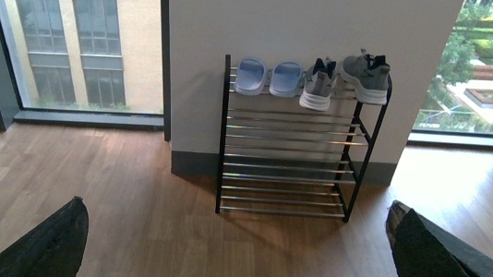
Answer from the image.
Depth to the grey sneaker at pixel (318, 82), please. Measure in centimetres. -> Around 105.6 cm.
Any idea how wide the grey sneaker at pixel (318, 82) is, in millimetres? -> Around 84 mm, I'd say.
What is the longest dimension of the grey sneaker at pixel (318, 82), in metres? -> Somewhere around 0.148 m.
